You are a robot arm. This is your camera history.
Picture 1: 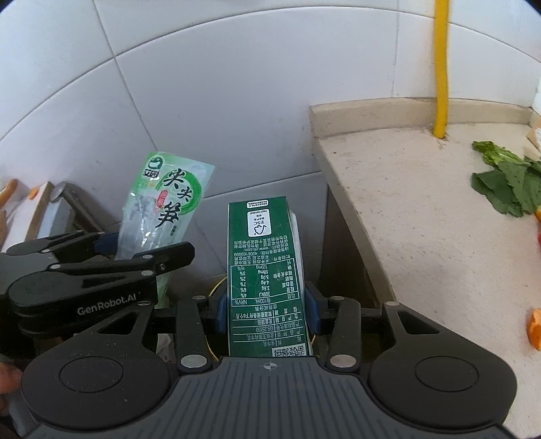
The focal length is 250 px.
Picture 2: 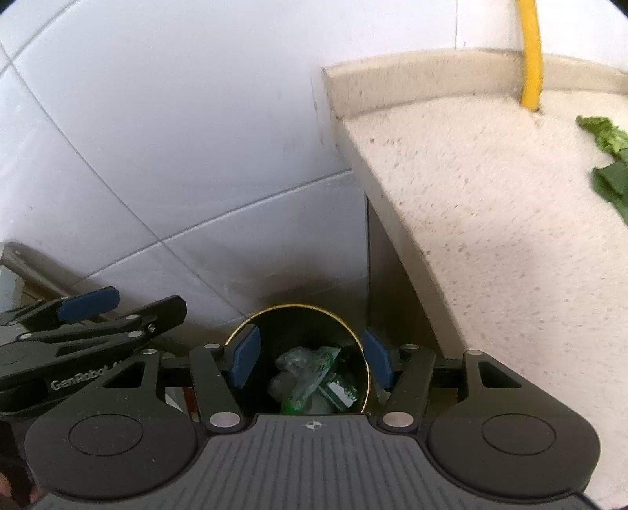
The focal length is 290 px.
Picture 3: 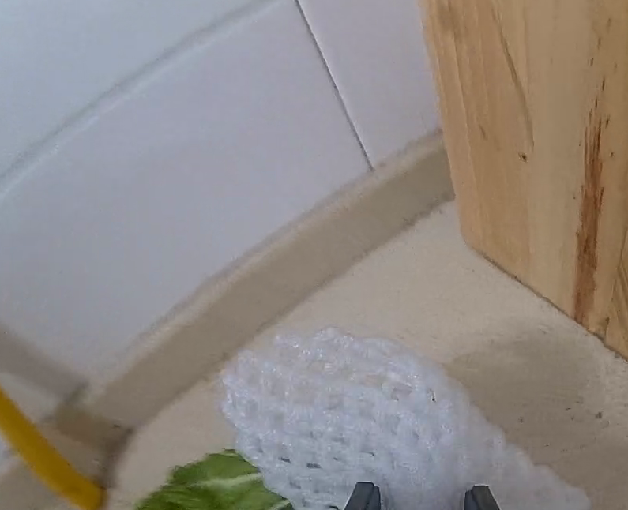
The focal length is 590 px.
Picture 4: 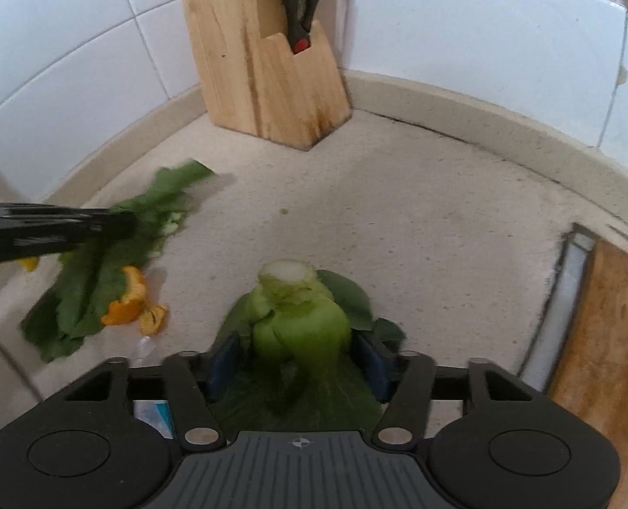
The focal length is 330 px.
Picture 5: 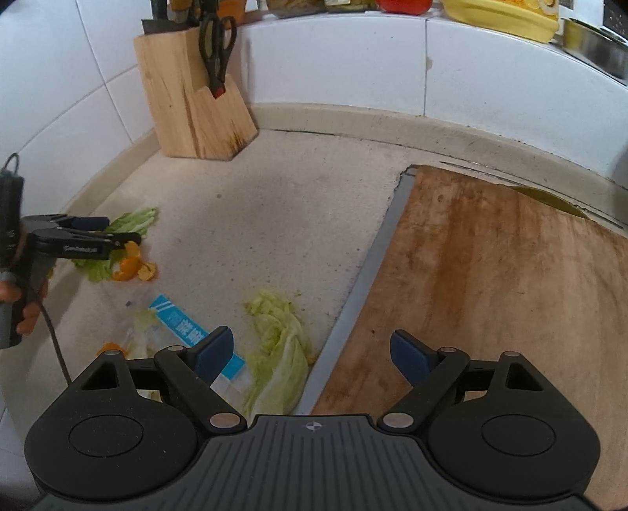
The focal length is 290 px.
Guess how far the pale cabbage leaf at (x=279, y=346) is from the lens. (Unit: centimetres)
16.5
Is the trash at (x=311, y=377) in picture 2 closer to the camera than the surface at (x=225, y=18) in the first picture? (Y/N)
N.
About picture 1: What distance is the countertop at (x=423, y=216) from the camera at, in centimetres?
21.4
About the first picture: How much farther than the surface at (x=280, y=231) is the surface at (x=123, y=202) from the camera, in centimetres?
21.0
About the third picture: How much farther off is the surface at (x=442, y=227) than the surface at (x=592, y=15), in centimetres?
21.6
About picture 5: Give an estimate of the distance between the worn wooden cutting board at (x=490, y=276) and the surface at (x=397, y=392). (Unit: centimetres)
10.5
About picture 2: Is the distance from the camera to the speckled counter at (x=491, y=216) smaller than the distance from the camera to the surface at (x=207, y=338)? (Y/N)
Y.
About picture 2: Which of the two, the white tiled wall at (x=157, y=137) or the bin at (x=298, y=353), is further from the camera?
bin
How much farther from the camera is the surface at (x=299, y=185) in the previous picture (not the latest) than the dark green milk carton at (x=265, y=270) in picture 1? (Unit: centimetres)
13.2
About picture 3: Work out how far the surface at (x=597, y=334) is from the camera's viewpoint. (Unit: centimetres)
24.7
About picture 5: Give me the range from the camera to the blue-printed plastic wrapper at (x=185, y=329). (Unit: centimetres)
20.7
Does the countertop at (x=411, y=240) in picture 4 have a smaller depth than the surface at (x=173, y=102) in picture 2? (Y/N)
N.
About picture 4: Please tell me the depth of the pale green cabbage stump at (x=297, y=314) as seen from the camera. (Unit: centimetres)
10.9
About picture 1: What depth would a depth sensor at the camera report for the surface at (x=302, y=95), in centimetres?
26.8
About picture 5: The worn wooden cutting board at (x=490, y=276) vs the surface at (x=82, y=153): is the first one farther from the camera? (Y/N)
N.
